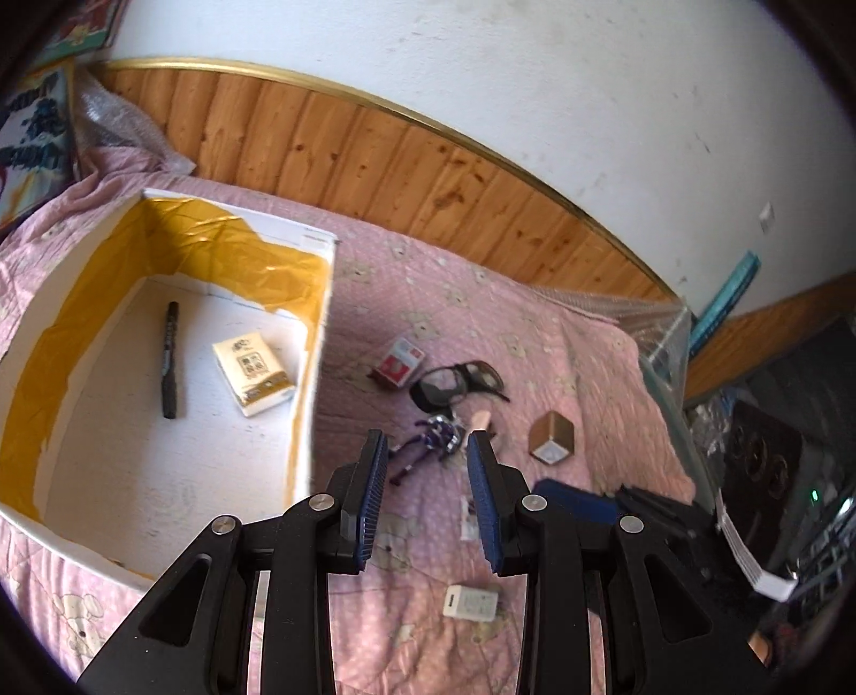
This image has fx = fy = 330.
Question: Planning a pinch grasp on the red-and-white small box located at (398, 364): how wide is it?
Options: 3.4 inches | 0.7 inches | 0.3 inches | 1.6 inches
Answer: 1.6 inches

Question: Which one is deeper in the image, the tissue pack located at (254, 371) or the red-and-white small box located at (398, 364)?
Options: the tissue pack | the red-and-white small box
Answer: the red-and-white small box

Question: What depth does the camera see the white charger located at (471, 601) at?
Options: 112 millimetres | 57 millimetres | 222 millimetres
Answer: 222 millimetres

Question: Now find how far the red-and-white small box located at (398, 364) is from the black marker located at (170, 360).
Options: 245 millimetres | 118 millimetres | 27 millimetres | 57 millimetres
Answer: 245 millimetres

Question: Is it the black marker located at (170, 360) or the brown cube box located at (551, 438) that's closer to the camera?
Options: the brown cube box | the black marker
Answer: the black marker

